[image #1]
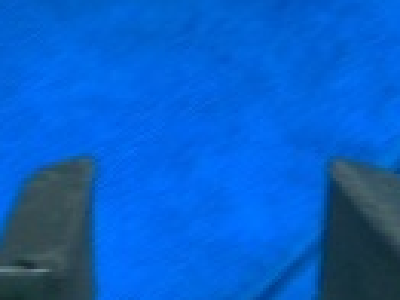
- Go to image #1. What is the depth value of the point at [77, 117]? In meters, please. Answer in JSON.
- {"value_m": 0.184}
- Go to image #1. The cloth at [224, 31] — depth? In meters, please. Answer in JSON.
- {"value_m": 0.201}
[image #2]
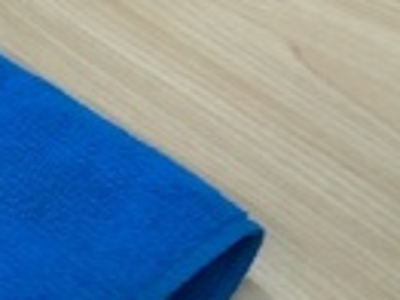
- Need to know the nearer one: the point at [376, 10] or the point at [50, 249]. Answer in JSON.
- {"value": "point at [50, 249]"}
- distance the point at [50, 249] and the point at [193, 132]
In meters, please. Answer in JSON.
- {"value_m": 0.070}
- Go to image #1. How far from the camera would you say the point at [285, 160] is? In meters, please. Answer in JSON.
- {"value_m": 0.175}
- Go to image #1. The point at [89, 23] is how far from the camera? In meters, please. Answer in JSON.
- {"value_m": 0.204}
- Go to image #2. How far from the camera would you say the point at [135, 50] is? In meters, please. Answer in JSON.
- {"value_m": 0.227}
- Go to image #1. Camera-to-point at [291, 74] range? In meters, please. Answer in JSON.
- {"value_m": 0.191}
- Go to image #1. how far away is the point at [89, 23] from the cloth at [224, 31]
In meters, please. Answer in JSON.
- {"value_m": 0.041}
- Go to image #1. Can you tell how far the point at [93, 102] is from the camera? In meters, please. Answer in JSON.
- {"value_m": 0.186}
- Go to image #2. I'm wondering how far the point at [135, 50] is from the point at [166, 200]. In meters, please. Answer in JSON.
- {"value_m": 0.085}
